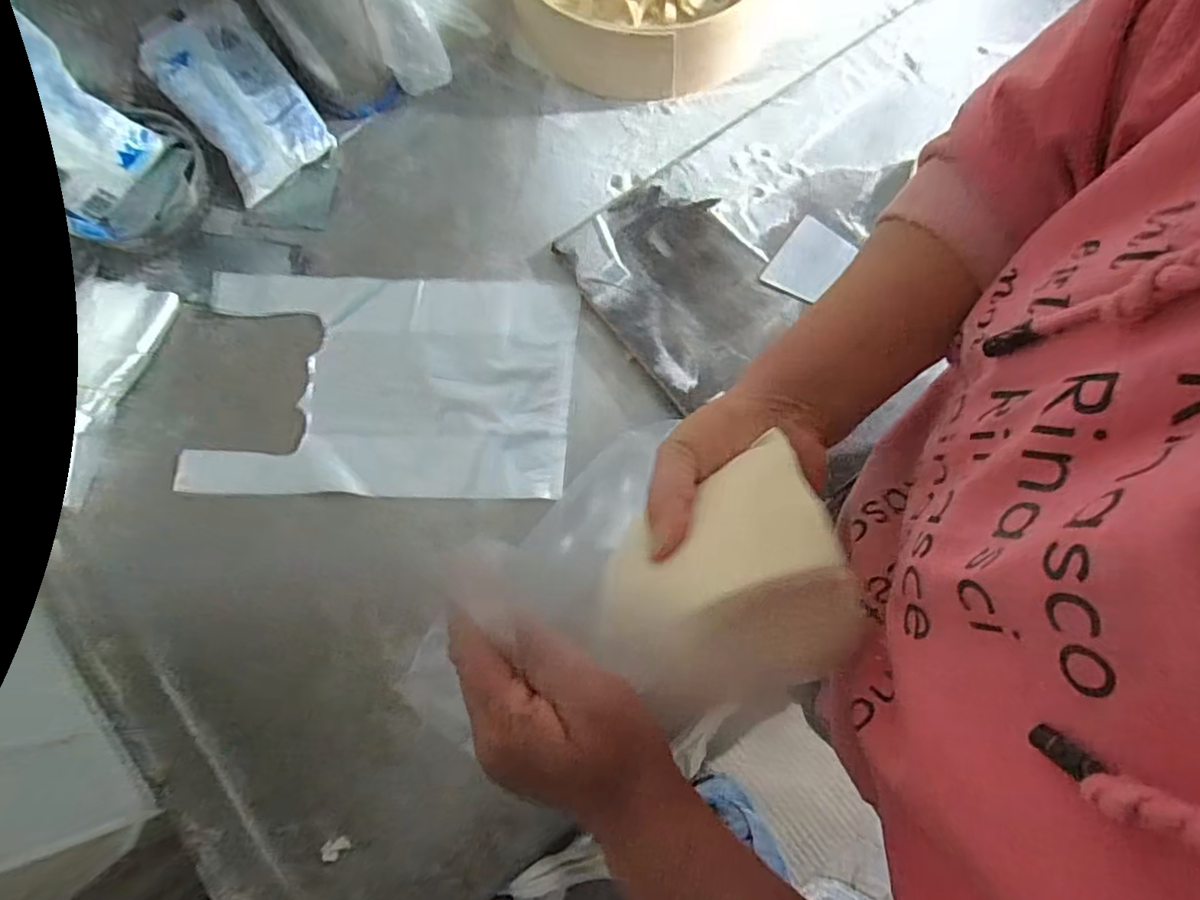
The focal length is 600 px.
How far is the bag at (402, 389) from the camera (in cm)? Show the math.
Endpoints: (179, 458), (564, 465)
True span ≈ 35.4 cm
Span in the image = sqrt((564 - 179)^2 + (465 - 458)^2) = 385 px
Distance from the camera = focal length * true span / span in the image = 600 * 35.4 / 385 = 55.2 cm
